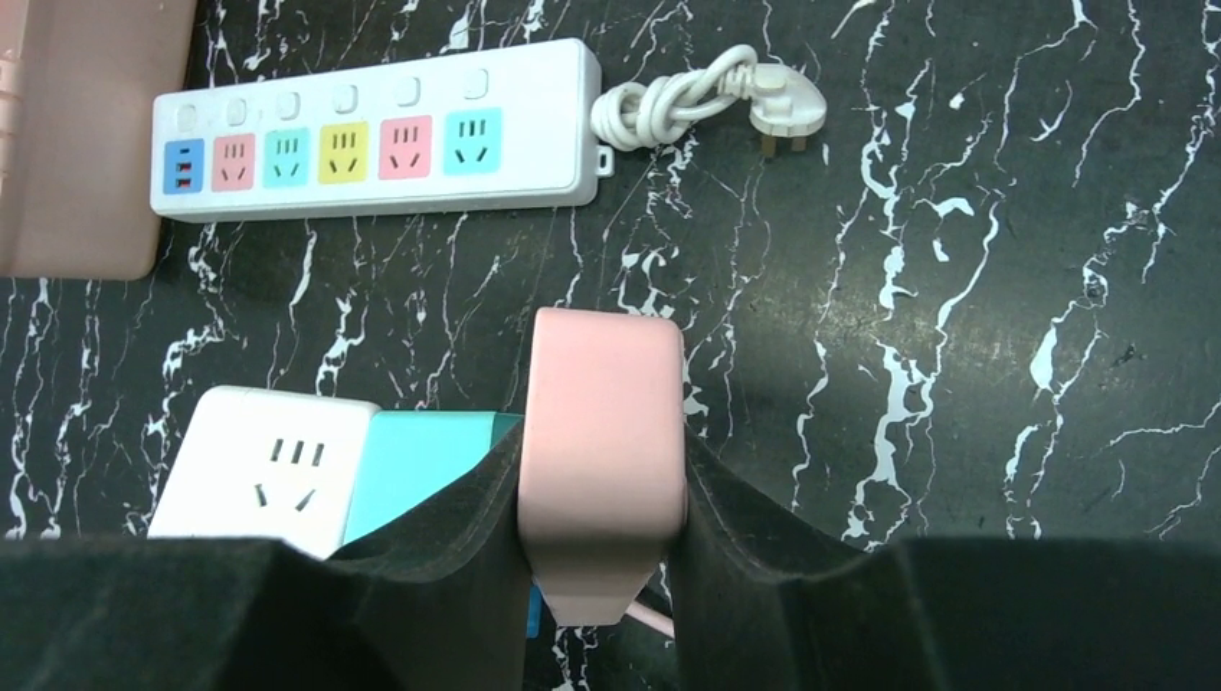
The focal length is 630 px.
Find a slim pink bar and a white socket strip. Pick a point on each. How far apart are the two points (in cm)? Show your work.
Slim pink bar: at (604, 471), depth ≈ 10.7 cm
White socket strip: at (451, 133), depth ≈ 33.0 cm
Gap in the image plane ≈ 16.0 cm
Depth gap = 33.0 − 10.7 = 22.3 cm
Total distance = √(gap in the image plane² + depth gap²) = √(16.0² + 22.3²) = 27.4 cm
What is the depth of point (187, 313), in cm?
43.0
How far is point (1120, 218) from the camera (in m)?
0.260
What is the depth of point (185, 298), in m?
0.432
